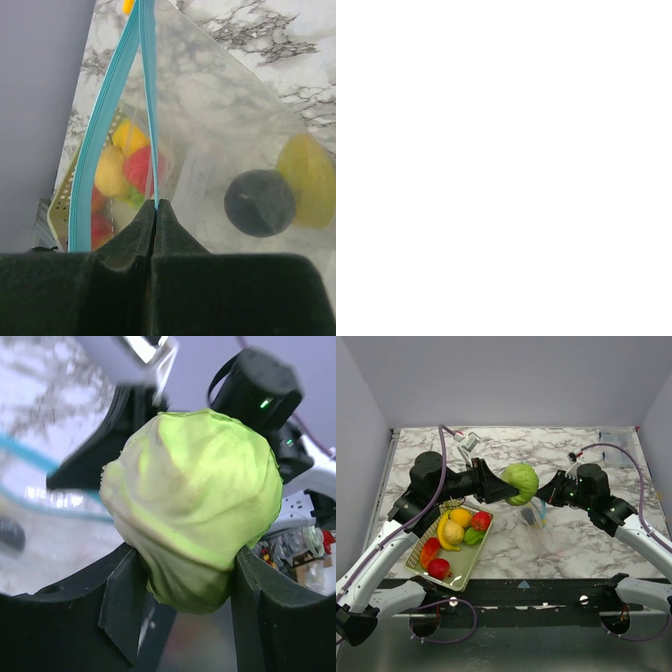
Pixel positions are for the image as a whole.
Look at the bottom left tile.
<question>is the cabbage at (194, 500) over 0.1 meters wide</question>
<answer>no</answer>
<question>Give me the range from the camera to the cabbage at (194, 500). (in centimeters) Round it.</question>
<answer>10</answer>
